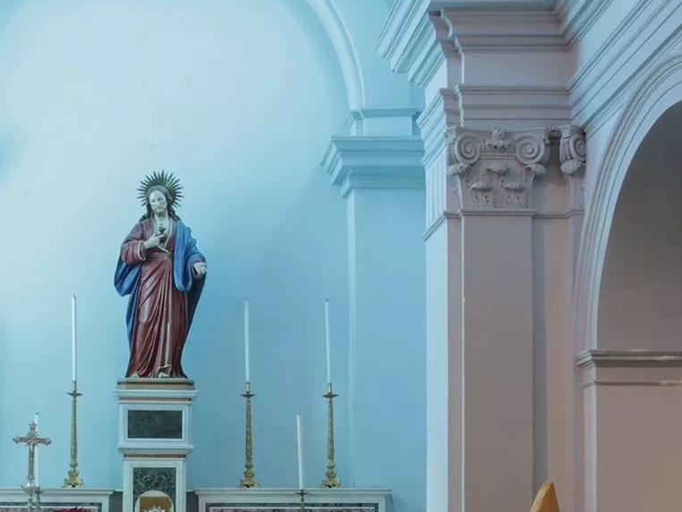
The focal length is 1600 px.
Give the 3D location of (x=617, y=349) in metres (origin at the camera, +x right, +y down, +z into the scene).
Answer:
(1.55, 0.53, 9.28)

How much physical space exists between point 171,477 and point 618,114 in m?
4.82

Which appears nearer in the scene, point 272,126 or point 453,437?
point 453,437

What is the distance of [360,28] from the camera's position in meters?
13.7

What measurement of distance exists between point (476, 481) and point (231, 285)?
14.7 feet

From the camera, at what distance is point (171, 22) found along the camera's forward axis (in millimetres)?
13878

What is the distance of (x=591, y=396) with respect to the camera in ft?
30.7

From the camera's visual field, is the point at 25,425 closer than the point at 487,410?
No

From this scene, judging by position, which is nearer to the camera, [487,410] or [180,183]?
[487,410]

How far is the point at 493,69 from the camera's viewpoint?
9.96 m

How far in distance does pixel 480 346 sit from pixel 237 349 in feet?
13.6

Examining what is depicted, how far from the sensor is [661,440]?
363 inches

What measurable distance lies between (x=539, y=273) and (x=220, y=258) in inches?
171

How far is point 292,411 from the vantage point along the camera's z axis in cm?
1336

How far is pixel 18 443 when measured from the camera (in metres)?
11.9

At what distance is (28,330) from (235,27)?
3.19m

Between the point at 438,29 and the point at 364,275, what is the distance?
12.1ft

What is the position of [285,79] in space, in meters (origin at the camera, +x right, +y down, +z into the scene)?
(-0.49, -1.52, 13.95)

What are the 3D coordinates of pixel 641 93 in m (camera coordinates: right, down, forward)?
(1.54, -0.83, 8.54)

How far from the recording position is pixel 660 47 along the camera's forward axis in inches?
324

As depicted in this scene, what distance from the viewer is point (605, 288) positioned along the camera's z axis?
9.21m
